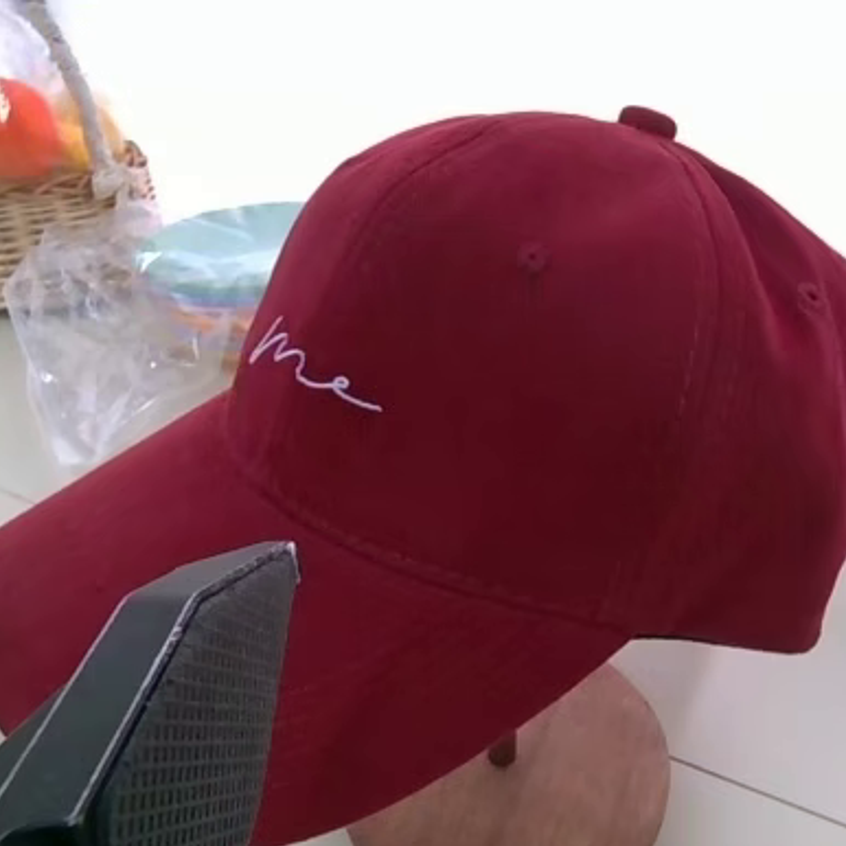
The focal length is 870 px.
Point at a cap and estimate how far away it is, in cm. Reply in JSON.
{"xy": [553, 415], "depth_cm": 17.6}
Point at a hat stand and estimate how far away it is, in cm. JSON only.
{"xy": [538, 827], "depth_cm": 32.9}
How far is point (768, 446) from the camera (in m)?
0.176
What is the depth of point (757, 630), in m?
0.185
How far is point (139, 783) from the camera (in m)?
0.063
